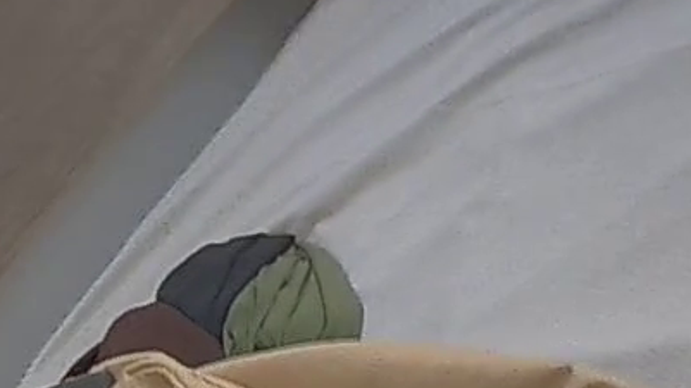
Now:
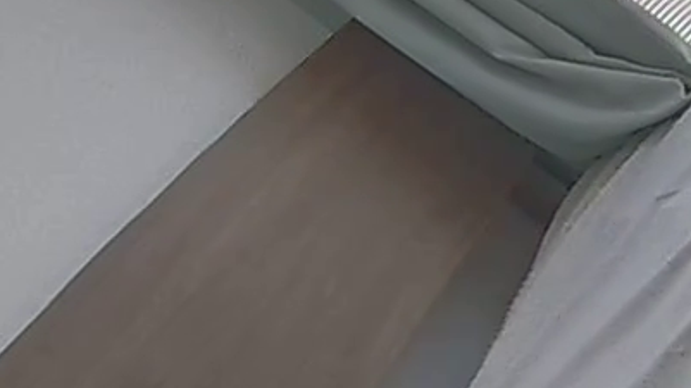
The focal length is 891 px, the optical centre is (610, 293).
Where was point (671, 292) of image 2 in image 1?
[445, 55]
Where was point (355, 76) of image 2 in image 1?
out of view
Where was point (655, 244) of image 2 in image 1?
[440, 7]
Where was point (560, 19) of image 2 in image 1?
out of view
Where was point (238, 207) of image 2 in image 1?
out of view
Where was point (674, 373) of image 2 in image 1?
[434, 129]
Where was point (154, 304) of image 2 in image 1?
out of view
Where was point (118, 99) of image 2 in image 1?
out of view
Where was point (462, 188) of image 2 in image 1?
out of view
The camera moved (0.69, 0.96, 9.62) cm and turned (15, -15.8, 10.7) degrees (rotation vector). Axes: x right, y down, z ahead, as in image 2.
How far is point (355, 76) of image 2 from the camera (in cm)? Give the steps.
Same point in image 1: out of view, so can't triangulate
Depth by eye ~ 139.1 cm
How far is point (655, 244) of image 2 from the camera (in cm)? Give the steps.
Same point in image 1: (440, 7)
Lens distortion: too large to triangulate
Depth by eye ~ 94.7 cm
